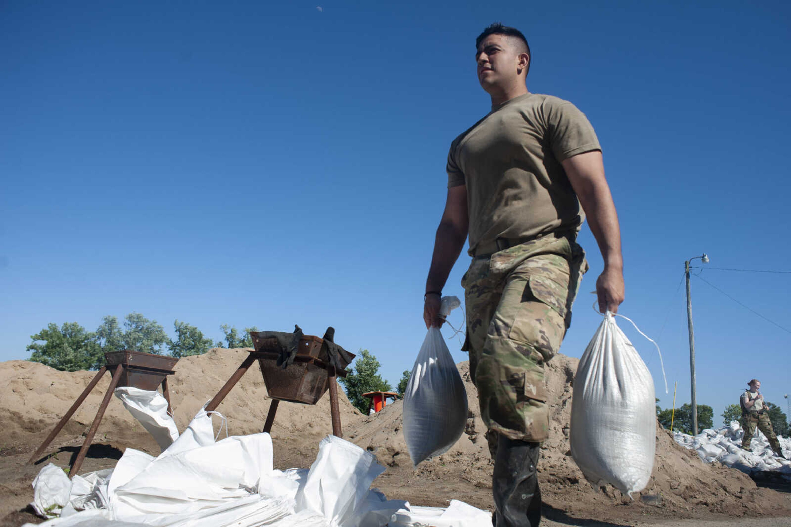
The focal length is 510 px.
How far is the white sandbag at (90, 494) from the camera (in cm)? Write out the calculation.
Edges: (63, 509), (107, 508)
Real span ≈ 20.2 cm
Span in pixels = √((107 − 63)² + (509 − 508)²) = 44 px
Depth = focal length × real span ÷ span in pixels = 510 × 20.2 ÷ 44 = 234.1 cm
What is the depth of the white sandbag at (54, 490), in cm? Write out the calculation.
Edges: (50, 463), (50, 518)
Real span ≈ 25.0 cm
Span in pixels = 518 − 463 = 55 px
Depth = focal length × real span ÷ span in pixels = 510 × 25.0 ÷ 55 = 231.8 cm
